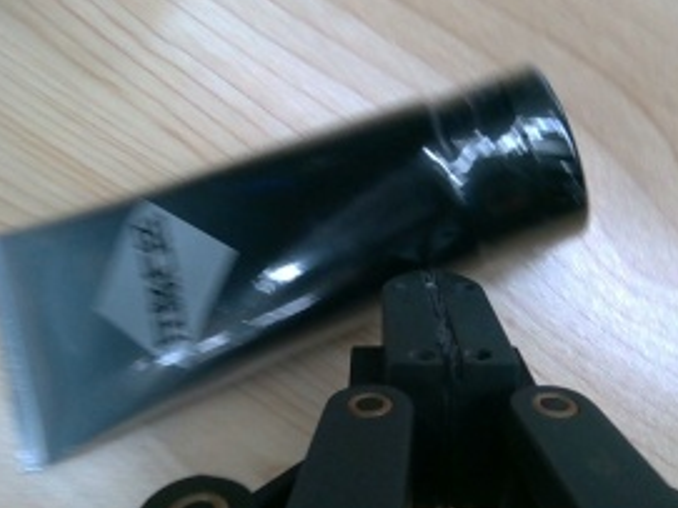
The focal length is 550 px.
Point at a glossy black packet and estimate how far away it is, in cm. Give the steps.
Location: (148, 289)
Edges: (7, 355), (582, 175)
Span in the image = √((582 - 7)² + (355 - 175)²) = 603 px
Real span ≈ 12.7 cm
Distance from the camera = focal length × real span / span in the image = 550 × 12.7 / 603 = 11.6 cm
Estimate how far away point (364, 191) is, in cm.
11.7
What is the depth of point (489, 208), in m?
0.116
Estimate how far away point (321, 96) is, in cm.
14.5
